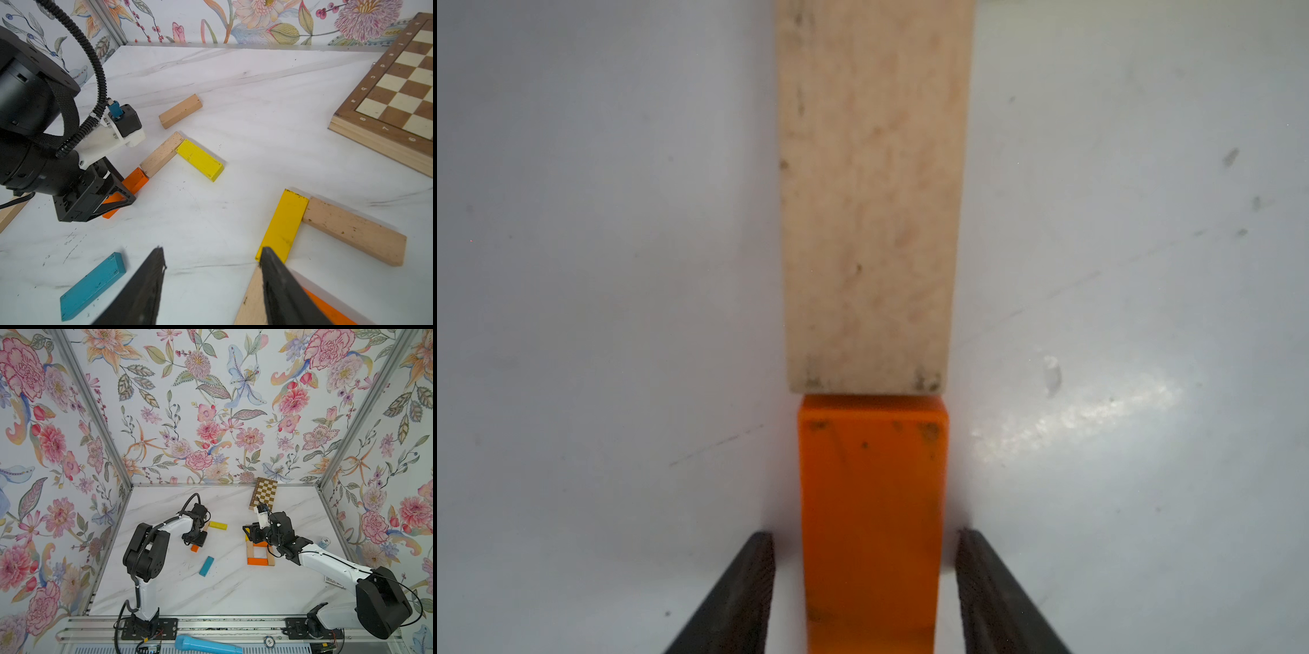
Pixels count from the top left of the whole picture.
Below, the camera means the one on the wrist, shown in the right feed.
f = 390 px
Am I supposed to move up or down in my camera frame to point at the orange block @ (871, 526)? That's a move up.
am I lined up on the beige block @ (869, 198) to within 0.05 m no
